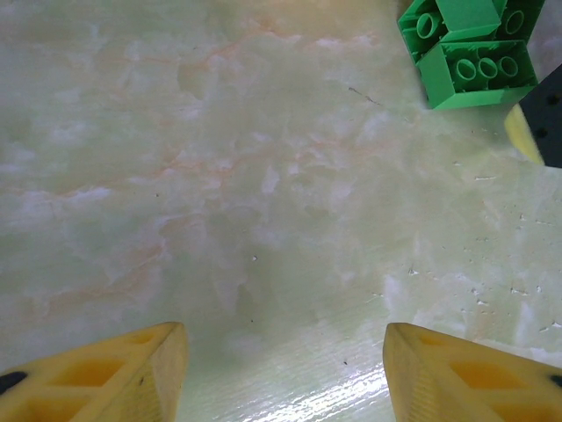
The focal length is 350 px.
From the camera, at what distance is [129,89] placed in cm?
16.7

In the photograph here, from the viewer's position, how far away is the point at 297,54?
194 mm

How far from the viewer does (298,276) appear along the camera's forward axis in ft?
0.558

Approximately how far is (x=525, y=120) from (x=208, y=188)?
166 millimetres

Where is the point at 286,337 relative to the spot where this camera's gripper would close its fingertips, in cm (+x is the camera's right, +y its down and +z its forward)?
(0.2, 3.0, 6.8)

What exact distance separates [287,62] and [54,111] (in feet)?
0.390

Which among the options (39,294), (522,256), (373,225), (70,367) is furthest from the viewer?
(522,256)

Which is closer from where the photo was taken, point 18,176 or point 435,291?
point 18,176

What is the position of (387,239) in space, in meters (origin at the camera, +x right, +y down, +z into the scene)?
(0.058, 0.016, 0.186)

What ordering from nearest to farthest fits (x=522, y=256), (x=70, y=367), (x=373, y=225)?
(x=70, y=367) < (x=373, y=225) < (x=522, y=256)

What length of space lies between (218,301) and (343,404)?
0.256 ft

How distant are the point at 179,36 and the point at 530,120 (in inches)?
7.29

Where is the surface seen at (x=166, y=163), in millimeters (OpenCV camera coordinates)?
(-55, -22, 164)

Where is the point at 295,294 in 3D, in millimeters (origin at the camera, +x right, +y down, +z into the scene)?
(7, 41, 168)

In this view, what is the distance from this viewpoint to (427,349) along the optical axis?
0.074 meters

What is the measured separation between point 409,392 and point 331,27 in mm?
196

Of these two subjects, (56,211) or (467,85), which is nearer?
(56,211)

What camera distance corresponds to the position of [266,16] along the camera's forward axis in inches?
7.62

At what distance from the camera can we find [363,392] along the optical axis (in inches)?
6.58

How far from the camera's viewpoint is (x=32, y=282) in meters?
0.142

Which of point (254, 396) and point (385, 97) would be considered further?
point (385, 97)

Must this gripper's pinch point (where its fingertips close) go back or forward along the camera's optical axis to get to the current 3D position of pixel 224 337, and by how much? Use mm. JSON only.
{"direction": "forward", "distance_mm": 61}

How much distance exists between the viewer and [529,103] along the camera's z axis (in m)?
0.171

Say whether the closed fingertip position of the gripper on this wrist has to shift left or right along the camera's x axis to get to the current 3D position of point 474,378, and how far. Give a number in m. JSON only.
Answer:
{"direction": "right", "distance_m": 0.039}

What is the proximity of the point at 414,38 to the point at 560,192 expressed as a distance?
13.9 cm

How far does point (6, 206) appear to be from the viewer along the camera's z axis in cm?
14.4

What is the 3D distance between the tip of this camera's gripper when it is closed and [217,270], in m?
0.073
